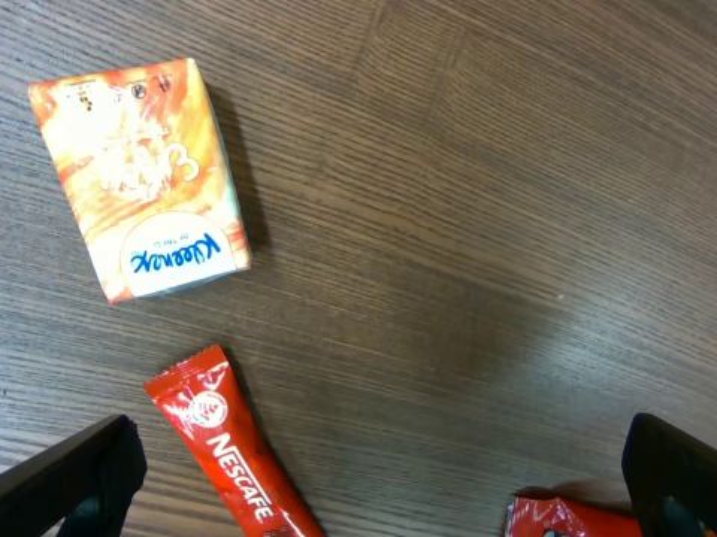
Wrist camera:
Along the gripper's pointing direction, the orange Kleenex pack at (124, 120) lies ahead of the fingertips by 91 mm.
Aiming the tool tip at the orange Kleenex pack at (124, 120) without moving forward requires 83 mm left and 47 mm up.
